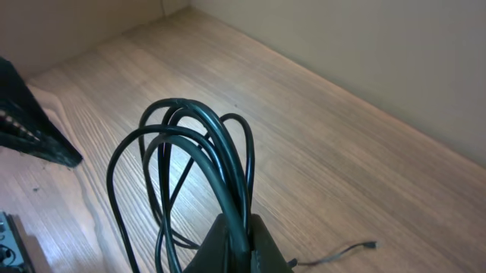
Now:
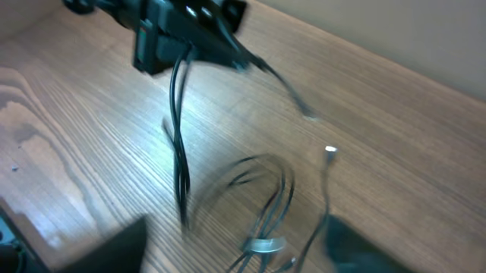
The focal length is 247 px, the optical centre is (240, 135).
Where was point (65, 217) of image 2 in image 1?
[74, 245]
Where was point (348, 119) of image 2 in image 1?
[363, 179]
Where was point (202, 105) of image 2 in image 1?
hidden
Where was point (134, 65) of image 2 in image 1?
moved
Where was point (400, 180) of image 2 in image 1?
[415, 251]
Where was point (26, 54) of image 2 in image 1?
[67, 82]
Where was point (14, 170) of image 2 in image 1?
[35, 190]
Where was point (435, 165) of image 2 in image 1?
[453, 240]
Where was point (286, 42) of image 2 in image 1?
[307, 96]
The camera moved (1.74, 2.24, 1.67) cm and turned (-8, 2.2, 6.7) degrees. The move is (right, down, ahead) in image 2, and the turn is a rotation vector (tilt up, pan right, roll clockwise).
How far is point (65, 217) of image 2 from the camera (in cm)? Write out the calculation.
Same point in image 1: (74, 245)
Lens distortion: small
Without the rotation = (74, 245) rotated by (8, -2.2, -6.7) degrees = (81, 226)
Parallax in x = 81 - 65 = 16 px
Pixels from centre = 81 - 240 = -159 px
Depth = (focal length × move right - pixels from centre × move ahead) / parallax = (247 × 1.74 - (-159) × 1.67) / 16 = (429.78 - (-265.53)) / 16 = 695.31 / 16 = 43.5 cm
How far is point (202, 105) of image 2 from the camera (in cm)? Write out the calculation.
Same point in image 1: hidden, so can't triangulate
Estimated depth ≈ 52.3 cm
